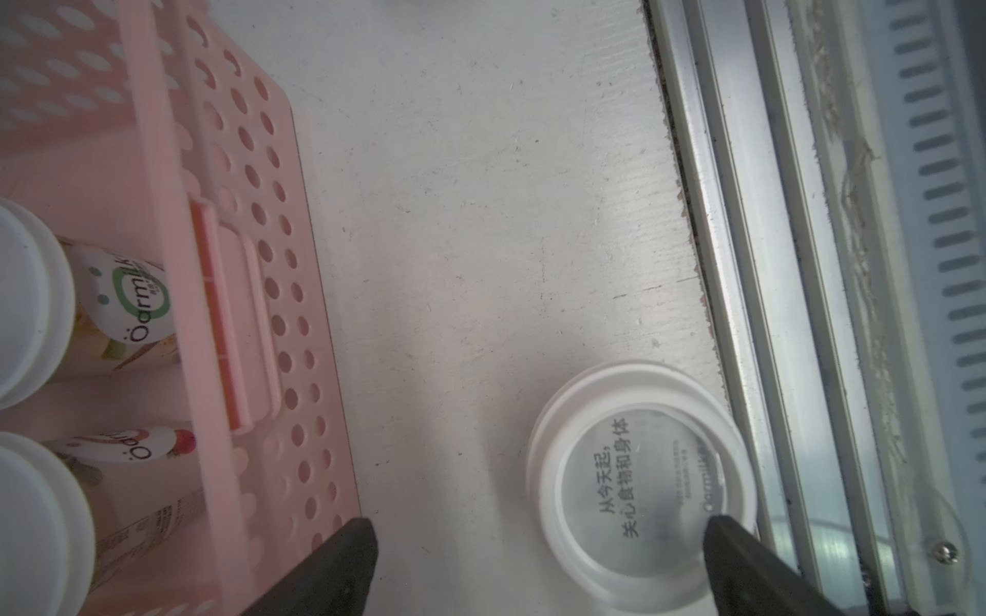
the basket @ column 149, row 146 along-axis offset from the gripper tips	5 centimetres
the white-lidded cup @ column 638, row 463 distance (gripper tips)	4 centimetres
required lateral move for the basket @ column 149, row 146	left
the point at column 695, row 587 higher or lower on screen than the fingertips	lower
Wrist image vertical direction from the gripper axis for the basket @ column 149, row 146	up
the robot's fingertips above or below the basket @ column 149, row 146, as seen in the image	below
